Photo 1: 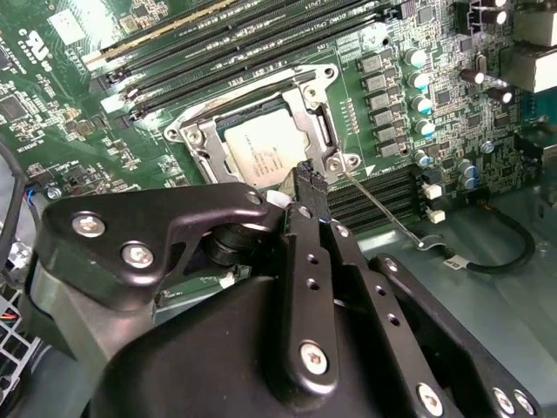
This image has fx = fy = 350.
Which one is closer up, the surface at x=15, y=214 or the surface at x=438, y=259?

the surface at x=15, y=214

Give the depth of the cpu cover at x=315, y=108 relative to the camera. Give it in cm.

19.3 cm

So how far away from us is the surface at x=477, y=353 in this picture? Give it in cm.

9.0 cm

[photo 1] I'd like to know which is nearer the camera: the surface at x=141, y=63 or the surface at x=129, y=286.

the surface at x=129, y=286

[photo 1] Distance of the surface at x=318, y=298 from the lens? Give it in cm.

8.1 cm

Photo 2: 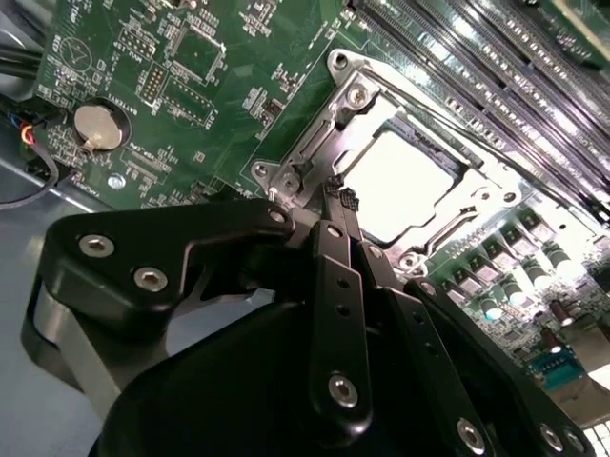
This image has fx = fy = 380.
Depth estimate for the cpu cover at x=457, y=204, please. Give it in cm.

16.2 cm

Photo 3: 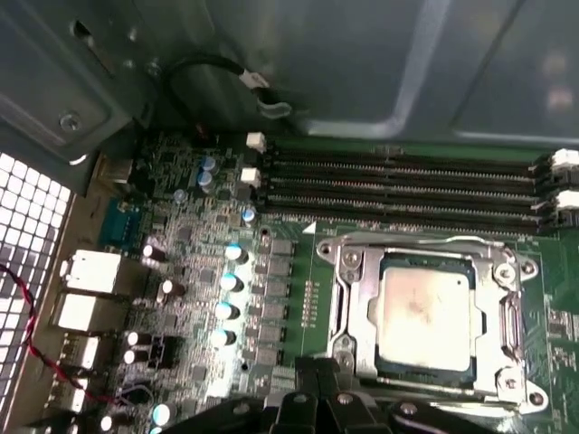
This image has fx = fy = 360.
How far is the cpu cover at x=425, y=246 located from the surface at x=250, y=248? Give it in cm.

8.7 cm

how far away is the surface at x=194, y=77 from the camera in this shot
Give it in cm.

16.1 cm

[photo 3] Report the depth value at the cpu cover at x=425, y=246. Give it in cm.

17.2 cm

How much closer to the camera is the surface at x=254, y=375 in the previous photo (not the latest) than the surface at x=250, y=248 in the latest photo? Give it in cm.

11.6 cm

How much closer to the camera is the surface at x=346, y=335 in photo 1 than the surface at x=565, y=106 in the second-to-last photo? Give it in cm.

5.6 cm

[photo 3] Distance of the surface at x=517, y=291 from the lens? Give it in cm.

15.9 cm

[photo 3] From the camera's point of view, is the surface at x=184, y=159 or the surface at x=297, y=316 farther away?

the surface at x=184, y=159

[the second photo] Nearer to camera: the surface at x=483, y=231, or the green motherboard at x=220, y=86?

the green motherboard at x=220, y=86

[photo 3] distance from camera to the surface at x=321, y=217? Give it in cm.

18.4 cm

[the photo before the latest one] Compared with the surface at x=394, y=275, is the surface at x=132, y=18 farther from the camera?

yes

